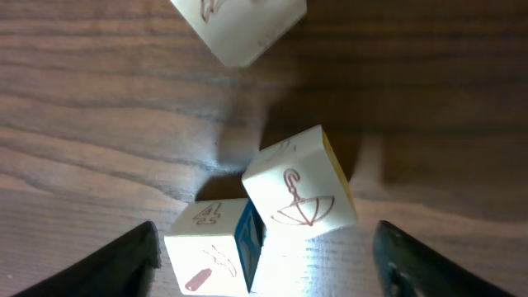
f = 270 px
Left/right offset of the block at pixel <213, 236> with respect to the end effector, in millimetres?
18 millimetres to the left
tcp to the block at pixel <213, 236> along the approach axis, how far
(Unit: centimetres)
0.6 centimetres
